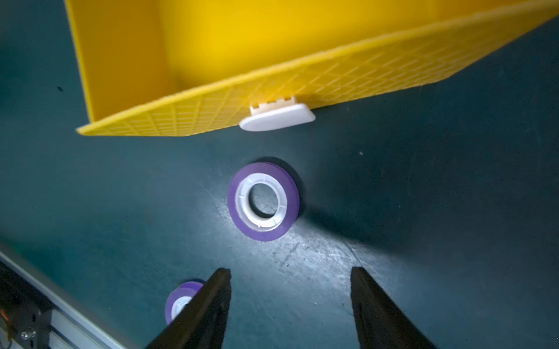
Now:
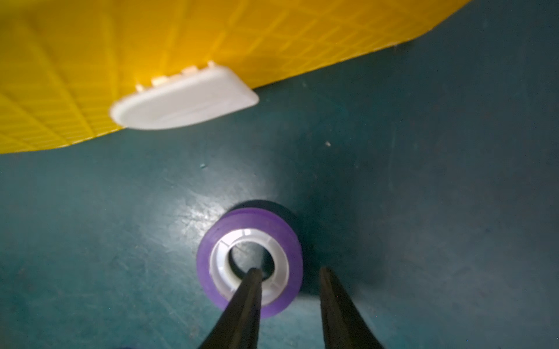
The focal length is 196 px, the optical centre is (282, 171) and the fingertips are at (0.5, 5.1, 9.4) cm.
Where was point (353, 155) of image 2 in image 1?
[380, 164]
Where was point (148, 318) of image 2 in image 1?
[217, 260]
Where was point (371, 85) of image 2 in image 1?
[399, 113]
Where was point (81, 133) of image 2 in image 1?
[202, 129]
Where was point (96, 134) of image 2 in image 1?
[208, 130]
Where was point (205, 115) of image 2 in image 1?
[282, 125]
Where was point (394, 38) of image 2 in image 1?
[417, 82]
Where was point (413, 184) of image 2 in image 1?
[428, 193]
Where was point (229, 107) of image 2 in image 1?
[297, 122]
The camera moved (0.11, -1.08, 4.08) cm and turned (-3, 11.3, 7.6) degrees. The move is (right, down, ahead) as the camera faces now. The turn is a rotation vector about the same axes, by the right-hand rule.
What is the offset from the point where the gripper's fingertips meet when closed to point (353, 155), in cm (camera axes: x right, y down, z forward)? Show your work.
Match in image 1: (380, 164)
Lens distortion: small
With the camera's turn undone = (380, 164) rotated by (3, -11.3, -7.6) degrees = (334, 145)
Disparity in x = 334 − 353 = -19 px
Pixels from centre = 334 − 282 = 52 px
Depth = (focal length × move right − pixels from centre × move ahead) / disparity = (196 × 0.11 − 52 × 4.08) / (-19) = (21.56 − 212.16) / (-19) = -190.6 / (-19) = 10.0 cm
Right of the camera = (x − centre x) × depth / focal length = (353 − 282) × 10.0 / 196 = 3.6 cm
Down from the camera = (y − centre y) × depth / focal length = (155 − 171) × 10.0 / 196 = -0.8 cm
Offset = (right, down, depth) − fingertips = (3.6, -0.8, 10.0) − (0.5, 5.1, 9.4) = (3.1, -5.9, 0.6) cm
Between the fingers? no
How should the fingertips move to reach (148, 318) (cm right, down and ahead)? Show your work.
Match in image 1: (217, 260)
Lens distortion: small
With the camera's turn undone = (217, 260) rotated by (3, -11.3, -7.6) degrees = (186, 266)
Disparity in y = 266 − 318 = -52 px
Pixels from centre = 266 − 171 = 95 px
Depth = (focal length × move down − pixels from centre × move ahead) / disparity = (196 × (-1.08) − 95 × 4.08) / (-52) = (-211.68 − 387.6) / (-52) = -599.28 / (-52) = 11.5 cm
Right of the camera ≈ -7.9 cm
Down from the camera ≈ 8.1 cm
Offset = (right, down, depth) − fingertips = (-7.9, 8.1, 11.5) − (0.5, 5.1, 9.4) = (-8.4, 3.0, 2.1) cm
Between the fingers? no
